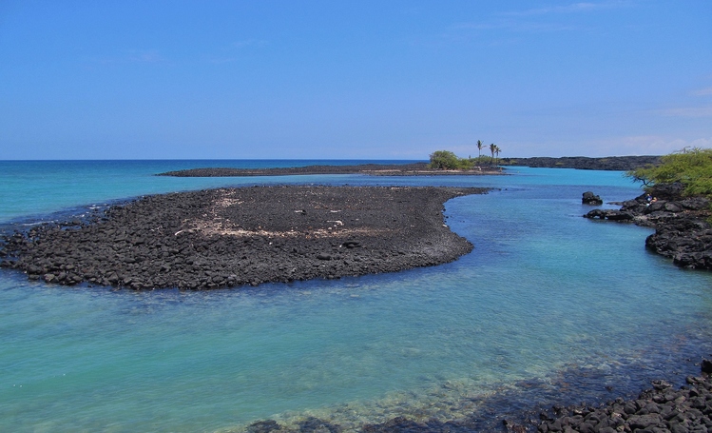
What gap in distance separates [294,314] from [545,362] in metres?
7.04

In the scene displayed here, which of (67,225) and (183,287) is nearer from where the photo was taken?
(183,287)

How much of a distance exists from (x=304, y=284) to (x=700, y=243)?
20.3 m

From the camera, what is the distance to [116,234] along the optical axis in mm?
22781

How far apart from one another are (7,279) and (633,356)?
20.6 metres

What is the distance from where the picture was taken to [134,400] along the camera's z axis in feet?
30.6

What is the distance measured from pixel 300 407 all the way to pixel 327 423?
79 cm

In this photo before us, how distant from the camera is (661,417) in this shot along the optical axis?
791 cm

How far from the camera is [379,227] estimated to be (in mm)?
25984

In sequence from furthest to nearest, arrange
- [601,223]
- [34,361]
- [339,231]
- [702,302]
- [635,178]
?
[635,178] → [601,223] → [339,231] → [702,302] → [34,361]

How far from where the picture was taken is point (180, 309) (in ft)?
46.8

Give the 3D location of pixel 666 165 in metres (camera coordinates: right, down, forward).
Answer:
(32.97, -5.44, 49.41)

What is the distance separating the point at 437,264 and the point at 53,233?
64.1 ft

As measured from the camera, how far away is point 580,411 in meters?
8.57

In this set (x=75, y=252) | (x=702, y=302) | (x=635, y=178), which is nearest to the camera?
(x=702, y=302)

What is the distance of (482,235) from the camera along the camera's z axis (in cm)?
2834

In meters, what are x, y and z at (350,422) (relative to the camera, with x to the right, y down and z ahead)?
(-0.10, 3.77, 8.55)

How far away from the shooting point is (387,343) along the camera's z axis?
1212 cm

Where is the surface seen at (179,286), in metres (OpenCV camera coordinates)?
(-6.16, 2.45, 16.23)

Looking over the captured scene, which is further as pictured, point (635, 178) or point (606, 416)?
point (635, 178)

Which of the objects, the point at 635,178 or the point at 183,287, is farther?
the point at 635,178

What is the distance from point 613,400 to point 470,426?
10.5 feet

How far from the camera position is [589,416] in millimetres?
8117
